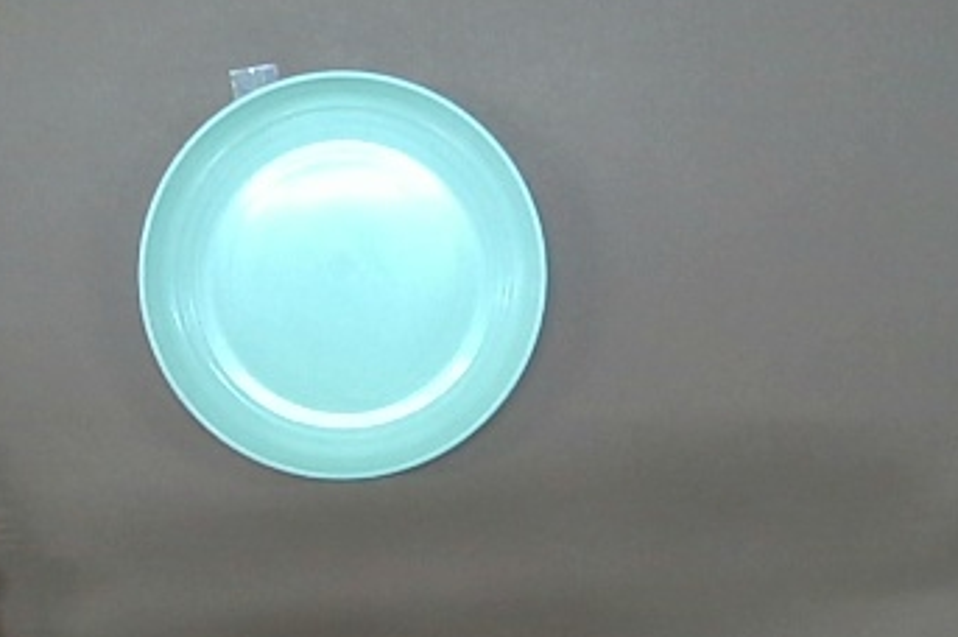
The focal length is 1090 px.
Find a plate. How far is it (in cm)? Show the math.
Position in the image: (342, 247)
Endpoints: (141, 276), (546, 276)
Size in pixels = 546 - 141 = 405 px
Real size: about 19.8 cm
Depth = focal length * real size / size in pixels = 1090 * 19.8 / 405 = 53.3 cm
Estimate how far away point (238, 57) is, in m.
0.539
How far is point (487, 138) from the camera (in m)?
0.519
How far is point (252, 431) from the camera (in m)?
0.544
